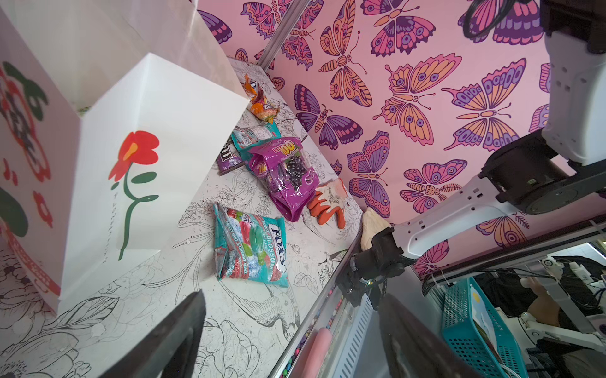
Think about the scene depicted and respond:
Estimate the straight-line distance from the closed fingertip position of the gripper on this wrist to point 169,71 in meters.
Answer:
0.124

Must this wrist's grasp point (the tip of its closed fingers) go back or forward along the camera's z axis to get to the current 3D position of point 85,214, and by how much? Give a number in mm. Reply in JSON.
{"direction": "forward", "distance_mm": 24}

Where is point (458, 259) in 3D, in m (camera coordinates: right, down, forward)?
(0.562, 0.237, 0.718)

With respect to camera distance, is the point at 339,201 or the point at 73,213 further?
the point at 339,201

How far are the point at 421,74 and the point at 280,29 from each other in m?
0.539

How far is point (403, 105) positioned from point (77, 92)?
30.82 inches

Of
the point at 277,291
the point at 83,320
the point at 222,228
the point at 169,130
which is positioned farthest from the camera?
the point at 277,291

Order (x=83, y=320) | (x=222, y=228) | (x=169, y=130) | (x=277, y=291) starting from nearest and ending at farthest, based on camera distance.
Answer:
(x=169, y=130), (x=83, y=320), (x=222, y=228), (x=277, y=291)

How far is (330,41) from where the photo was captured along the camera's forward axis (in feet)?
2.520

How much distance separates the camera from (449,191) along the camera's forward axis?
67.2cm

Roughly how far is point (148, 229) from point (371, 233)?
61.0 cm

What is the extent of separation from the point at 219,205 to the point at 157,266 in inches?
4.92

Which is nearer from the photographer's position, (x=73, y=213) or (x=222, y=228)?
(x=73, y=213)

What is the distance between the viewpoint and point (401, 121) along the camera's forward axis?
0.702m

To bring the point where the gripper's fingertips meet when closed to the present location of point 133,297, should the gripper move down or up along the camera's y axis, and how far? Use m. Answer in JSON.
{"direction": "down", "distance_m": 0.077}

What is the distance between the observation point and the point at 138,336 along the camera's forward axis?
242mm

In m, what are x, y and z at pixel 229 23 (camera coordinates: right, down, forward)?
(-0.199, -0.484, 0.675)

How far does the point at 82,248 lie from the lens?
0.146 m

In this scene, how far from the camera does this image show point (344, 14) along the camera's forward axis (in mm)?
724

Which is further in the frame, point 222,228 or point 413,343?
point 222,228

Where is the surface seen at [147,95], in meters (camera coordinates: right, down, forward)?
(-0.077, -0.045, 0.113)

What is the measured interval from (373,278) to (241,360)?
0.331 metres

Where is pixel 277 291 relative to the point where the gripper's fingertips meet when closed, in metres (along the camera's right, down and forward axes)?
(-0.027, 0.131, 0.290)

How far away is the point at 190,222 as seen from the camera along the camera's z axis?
34.9 cm

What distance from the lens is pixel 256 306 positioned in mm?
347

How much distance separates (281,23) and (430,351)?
977 mm

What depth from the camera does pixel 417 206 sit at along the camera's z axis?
736mm
